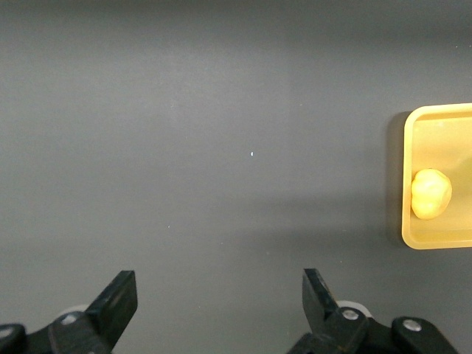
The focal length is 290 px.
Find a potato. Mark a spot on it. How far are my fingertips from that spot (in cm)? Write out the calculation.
Where the fingertips would meet: pixel (220, 288), depth ≈ 16.4 cm
Potato: pixel (430, 194), depth ≈ 49.1 cm
Ahead = object depth - fingertip depth = 49.1 - 16.4 = 32.7 cm
Right of the fingertips ≈ 34.3 cm
Down from the fingertips ≈ -3.8 cm
Total distance = sqrt(ahead^2 + right^2 + down^2) = sqrt(32.7^2 + 34.3^2 + (-3.8)^2) = 47.5 cm
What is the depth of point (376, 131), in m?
0.528
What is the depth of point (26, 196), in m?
0.568
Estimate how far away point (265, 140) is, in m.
0.536
